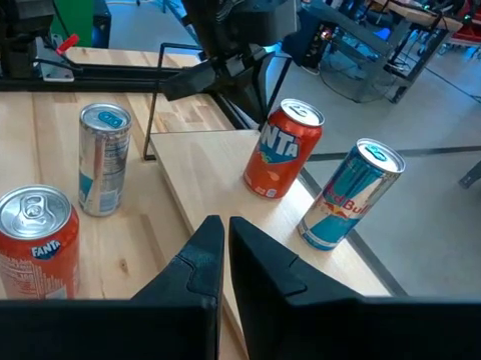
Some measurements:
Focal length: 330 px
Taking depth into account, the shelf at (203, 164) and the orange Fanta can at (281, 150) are 115 mm apart.
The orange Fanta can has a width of 67 mm.
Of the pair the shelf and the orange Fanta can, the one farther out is the shelf.
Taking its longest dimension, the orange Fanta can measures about 131 mm.
